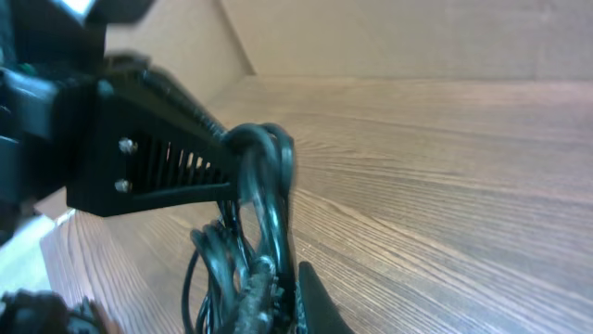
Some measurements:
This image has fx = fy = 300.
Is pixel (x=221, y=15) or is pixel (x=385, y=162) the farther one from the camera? pixel (x=221, y=15)
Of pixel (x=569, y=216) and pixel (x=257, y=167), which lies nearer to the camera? pixel (x=257, y=167)
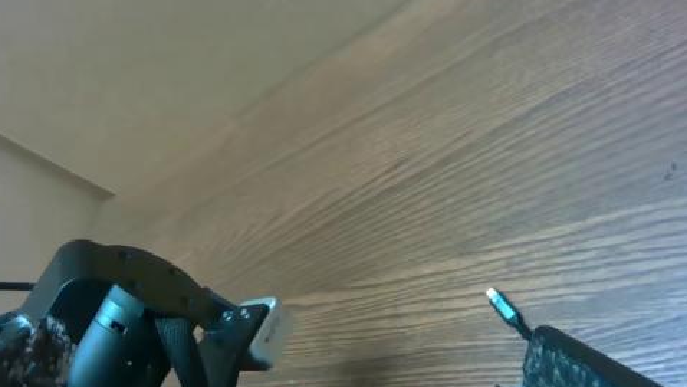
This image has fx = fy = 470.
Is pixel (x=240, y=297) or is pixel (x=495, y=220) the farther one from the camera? pixel (x=240, y=297)
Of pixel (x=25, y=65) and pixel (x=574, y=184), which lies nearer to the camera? pixel (x=574, y=184)
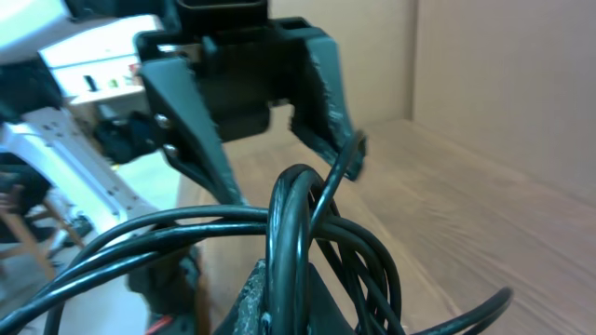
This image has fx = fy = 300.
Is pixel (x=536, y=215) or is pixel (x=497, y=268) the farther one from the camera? pixel (x=536, y=215)
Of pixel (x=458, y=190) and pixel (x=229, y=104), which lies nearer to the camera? pixel (x=229, y=104)
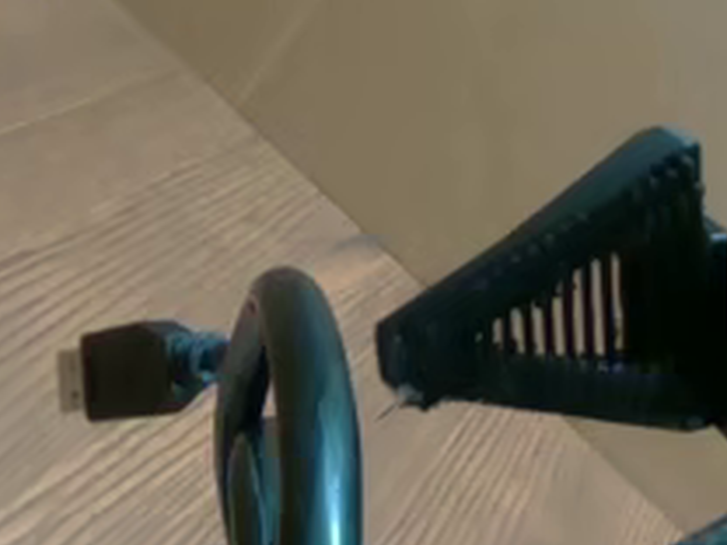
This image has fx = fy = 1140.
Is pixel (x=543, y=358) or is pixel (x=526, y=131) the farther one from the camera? pixel (x=526, y=131)
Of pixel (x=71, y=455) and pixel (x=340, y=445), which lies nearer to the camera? pixel (x=340, y=445)
